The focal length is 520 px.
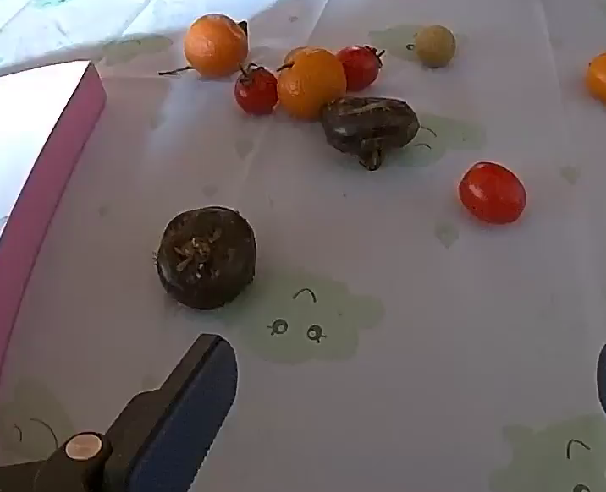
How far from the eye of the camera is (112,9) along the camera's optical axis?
0.413 m

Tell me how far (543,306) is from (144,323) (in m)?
0.170

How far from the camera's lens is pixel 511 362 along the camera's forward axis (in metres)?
0.186

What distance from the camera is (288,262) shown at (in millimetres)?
230

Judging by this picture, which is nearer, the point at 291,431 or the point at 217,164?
the point at 291,431

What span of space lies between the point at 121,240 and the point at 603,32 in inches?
13.87

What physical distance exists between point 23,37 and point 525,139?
441mm

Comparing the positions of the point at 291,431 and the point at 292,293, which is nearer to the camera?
the point at 291,431

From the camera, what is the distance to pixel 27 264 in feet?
0.780

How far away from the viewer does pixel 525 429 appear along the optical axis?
0.556 ft

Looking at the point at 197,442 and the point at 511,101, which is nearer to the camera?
the point at 197,442

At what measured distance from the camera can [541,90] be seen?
28.1 cm

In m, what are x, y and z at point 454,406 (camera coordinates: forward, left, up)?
(0.180, -0.053, -0.060)

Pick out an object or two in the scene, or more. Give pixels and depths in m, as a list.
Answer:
- shallow pink-rimmed white box [46, 179]: 0.254 m
- small pale fruit [433, 46]: 0.297 m

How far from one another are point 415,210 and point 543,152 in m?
0.082

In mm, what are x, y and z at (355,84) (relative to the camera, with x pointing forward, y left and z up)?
(294, -29, 94)

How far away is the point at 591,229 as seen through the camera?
217 mm

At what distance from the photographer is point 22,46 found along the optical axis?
1.313 ft
